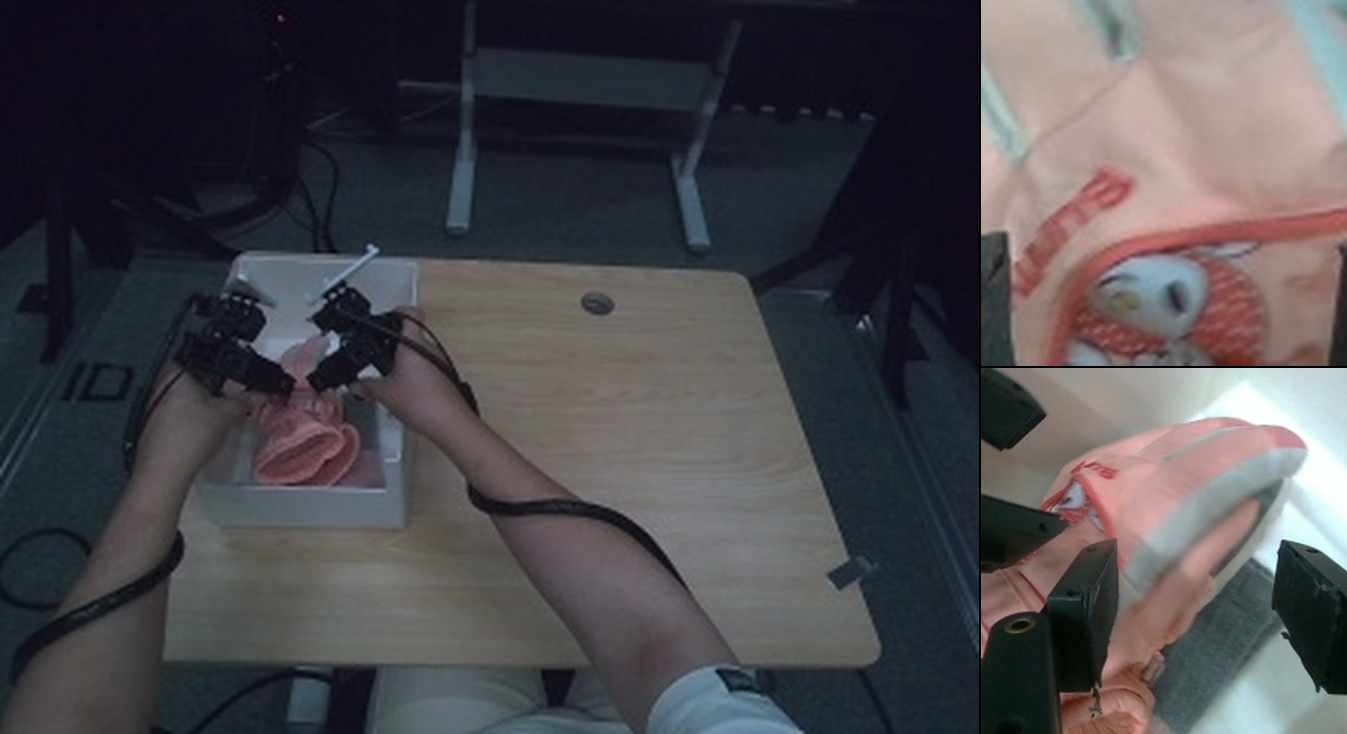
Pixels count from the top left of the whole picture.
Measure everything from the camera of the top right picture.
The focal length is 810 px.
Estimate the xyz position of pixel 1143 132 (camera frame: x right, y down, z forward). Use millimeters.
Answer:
(-3, -7, 110)

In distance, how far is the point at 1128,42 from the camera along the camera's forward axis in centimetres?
11.9

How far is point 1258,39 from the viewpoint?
0.109m

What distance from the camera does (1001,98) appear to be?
0.135 metres

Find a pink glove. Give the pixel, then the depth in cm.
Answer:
(1188, 203), 10.6 cm

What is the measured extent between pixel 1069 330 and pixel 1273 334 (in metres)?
0.028

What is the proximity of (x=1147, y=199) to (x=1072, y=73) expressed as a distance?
1.09 inches

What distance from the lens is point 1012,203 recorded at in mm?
121

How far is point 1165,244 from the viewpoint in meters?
0.104

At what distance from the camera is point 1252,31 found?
110 mm

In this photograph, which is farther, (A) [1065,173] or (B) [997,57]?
(B) [997,57]

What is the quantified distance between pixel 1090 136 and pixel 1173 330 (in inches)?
1.17

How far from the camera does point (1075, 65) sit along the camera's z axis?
12.3cm

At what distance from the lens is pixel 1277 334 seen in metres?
0.103

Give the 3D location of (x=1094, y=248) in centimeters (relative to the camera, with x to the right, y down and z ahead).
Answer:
(-0.9, 0.9, 10.5)

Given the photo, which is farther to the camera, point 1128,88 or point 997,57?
point 997,57

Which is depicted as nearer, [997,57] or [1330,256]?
[1330,256]

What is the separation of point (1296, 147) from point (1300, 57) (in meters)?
0.012
